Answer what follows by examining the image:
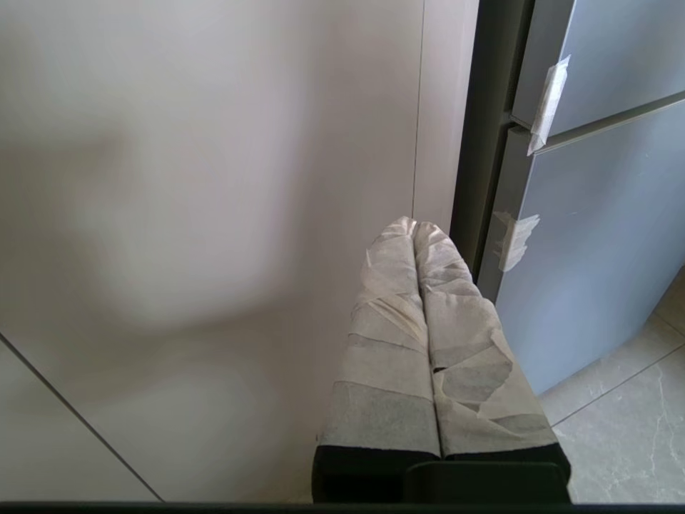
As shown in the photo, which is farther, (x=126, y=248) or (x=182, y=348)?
(x=182, y=348)

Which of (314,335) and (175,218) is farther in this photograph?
(314,335)

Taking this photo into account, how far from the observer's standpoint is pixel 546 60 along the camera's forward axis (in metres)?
0.455

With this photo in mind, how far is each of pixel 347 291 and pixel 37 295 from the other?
1.121 ft

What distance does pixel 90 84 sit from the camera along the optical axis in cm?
36.0

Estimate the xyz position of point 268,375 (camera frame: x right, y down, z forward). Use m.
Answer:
(-0.108, 0.169, 0.689)

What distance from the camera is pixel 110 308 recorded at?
49.4 cm

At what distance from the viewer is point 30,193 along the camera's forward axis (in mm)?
390

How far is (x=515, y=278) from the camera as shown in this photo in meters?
0.676

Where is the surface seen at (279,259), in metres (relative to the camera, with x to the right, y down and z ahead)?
(-0.075, 0.002, 0.556)

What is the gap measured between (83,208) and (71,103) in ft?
0.305

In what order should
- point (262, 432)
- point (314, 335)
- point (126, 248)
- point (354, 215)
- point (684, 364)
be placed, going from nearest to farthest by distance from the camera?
point (126, 248) → point (354, 215) → point (314, 335) → point (262, 432) → point (684, 364)

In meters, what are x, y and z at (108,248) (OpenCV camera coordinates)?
(-0.217, -0.009, 0.450)

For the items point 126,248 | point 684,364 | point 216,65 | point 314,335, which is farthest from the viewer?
point 684,364

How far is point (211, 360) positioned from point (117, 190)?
270mm

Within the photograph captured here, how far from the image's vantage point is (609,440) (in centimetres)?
104.6

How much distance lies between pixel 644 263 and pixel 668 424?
45.6 centimetres

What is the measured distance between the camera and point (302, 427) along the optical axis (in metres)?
0.834

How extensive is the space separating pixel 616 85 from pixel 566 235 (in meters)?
0.223

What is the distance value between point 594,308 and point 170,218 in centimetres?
80.0

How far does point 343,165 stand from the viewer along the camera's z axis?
1.683 feet

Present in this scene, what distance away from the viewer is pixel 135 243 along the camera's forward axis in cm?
46.0

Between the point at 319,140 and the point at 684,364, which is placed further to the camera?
the point at 684,364
